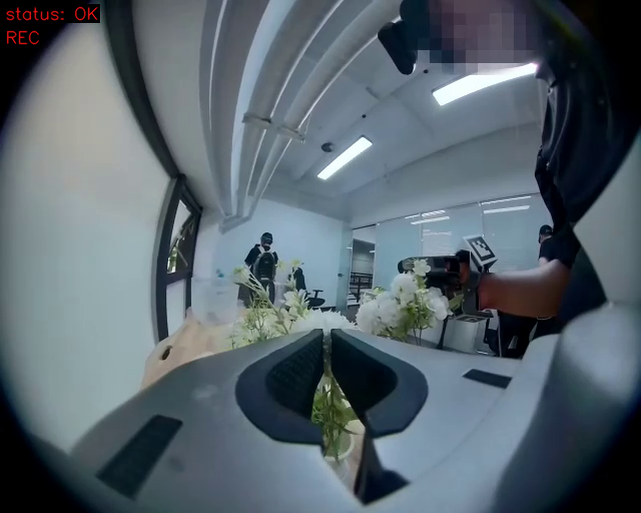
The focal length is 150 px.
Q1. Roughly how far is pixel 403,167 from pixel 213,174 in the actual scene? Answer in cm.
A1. 319

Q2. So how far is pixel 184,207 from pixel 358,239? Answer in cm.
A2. 364

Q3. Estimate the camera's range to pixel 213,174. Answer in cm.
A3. 100

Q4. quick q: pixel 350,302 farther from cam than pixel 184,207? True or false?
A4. True

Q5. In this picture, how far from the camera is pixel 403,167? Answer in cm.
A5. 259

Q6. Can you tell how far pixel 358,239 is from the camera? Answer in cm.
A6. 395

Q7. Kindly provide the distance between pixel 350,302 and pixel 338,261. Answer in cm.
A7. 125

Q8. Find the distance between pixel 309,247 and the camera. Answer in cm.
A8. 326

